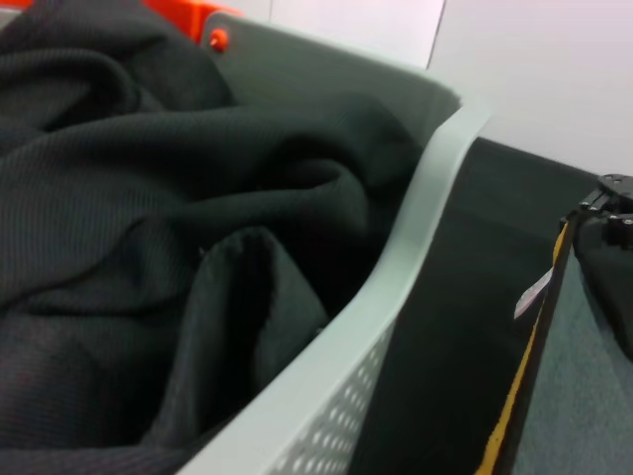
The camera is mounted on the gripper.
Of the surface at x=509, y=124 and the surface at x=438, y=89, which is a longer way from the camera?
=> surface at x=509, y=124
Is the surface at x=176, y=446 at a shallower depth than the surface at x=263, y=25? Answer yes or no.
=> yes
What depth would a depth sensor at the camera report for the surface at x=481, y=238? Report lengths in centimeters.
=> 56.4
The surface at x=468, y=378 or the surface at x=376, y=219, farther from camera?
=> surface at x=468, y=378
